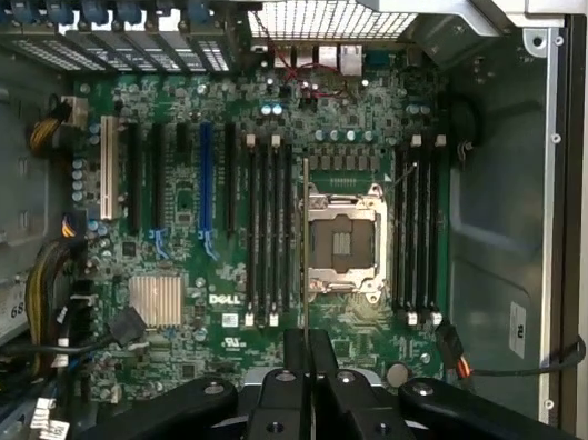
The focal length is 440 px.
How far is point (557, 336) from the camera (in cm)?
22.5
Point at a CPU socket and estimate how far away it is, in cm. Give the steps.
Location: (347, 223)
Endpoints: (347, 196), (347, 292)
Span in pixels = 292 - 196 = 96 px
Actual span ~ 8.3 cm
Depth = focal length * actual span / span in pixels = 440 * 8.3 / 96 = 38.0 cm
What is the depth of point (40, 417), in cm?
31.8
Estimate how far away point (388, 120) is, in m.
0.375
